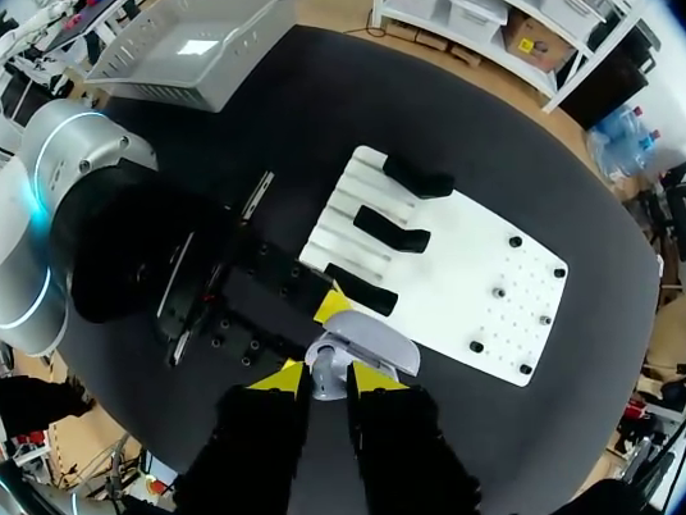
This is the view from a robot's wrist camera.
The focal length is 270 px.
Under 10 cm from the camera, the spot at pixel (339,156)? nope
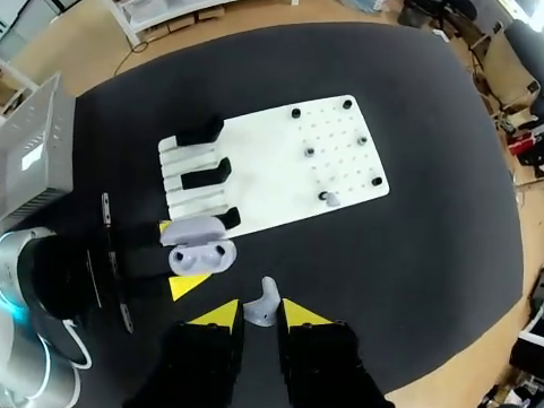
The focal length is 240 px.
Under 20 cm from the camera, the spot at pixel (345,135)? nope
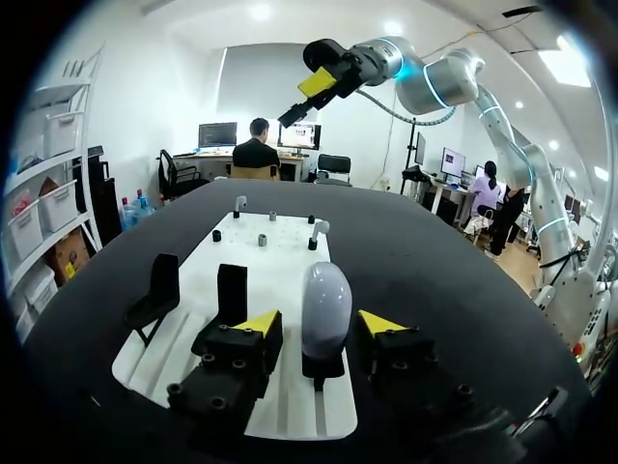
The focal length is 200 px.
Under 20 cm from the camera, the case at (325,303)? yep
